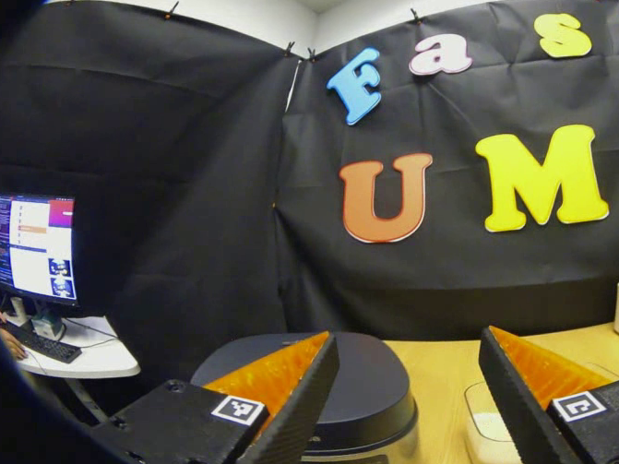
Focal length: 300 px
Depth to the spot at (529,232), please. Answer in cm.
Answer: about 54.8 centimeters
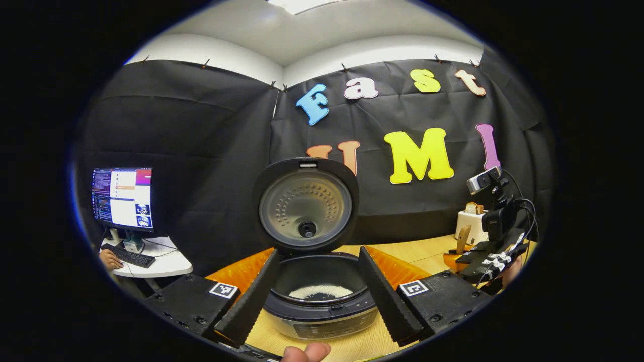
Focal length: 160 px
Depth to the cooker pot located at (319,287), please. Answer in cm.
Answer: about 30.4 centimeters
